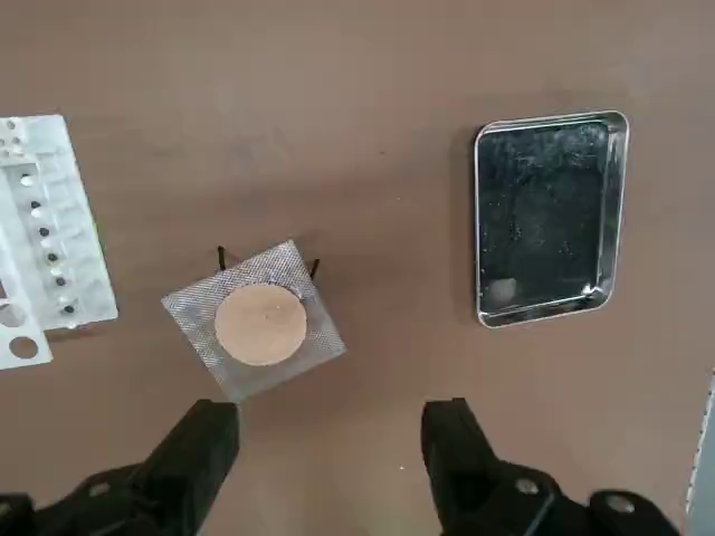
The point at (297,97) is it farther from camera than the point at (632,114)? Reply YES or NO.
NO
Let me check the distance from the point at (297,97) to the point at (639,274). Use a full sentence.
The actual distance between the point at (297,97) and the point at (639,274) is close to 532 mm.
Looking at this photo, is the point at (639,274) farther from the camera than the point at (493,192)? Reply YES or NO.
YES
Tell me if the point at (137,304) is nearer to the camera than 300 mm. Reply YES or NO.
NO
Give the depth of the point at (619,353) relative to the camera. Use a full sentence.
From the viewpoint of this photo, the point at (619,353) is 658 mm away.
